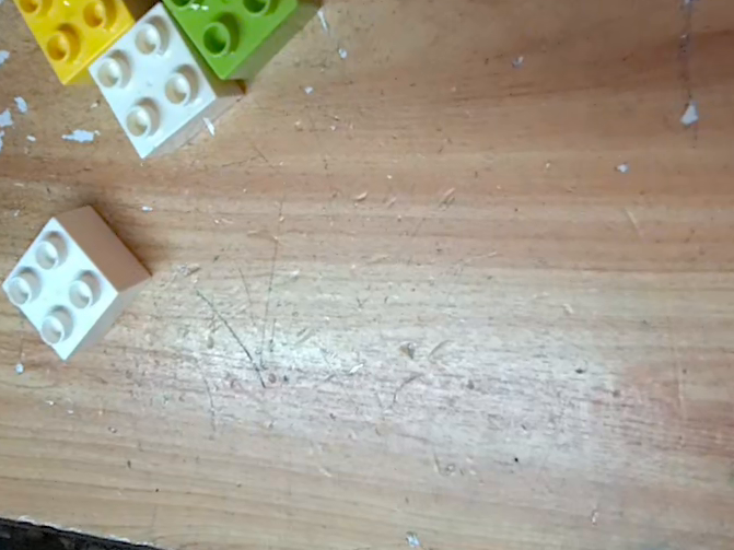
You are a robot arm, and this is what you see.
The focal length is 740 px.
To centre the loose white brick seen at column 71, row 281 in view, should the wrist camera pan left or right?
=> Left.
Measuring distance in pixels from the image's bottom edge, which of the loose white brick seen at column 71, row 281 or the yellow brick seen at column 71, row 8 is closer?
=> The loose white brick.
